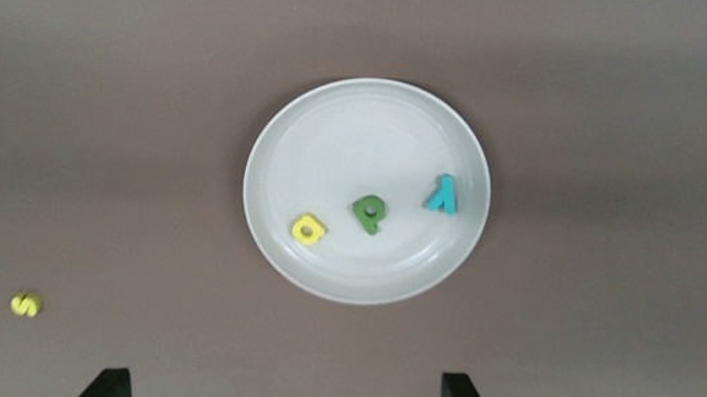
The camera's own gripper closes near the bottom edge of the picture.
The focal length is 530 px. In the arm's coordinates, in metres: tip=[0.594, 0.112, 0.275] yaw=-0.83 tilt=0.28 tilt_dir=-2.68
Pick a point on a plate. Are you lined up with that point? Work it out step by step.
Plate: pixel (356, 139)
Spot straight below the gripper: (335, 136)
Offset right in the picture ≈ 0.017 m
Offset up in the picture ≈ -0.002 m
Picture right, in the arm's axes = (cos(yaw), sin(yaw)) = (cos(-0.83), sin(-0.83)) = (0.675, -0.738)
Picture up, in the arm's axes = (-sin(yaw), cos(yaw)) = (0.738, 0.675)
Move = offset right × picture right + offset up × picture up = 0.017 × (0.675, -0.738) + (-0.002) × (0.738, 0.675) = (0.010, -0.014) m
New position = tip + move = (0.594, 0.112) + (0.010, -0.014) = (0.604, 0.098) m
Length of the move = √(0.010² + (-0.014)²) = 0.017 m
Lined up (within 0.02 m)? 0.017 < 0.02, so yes
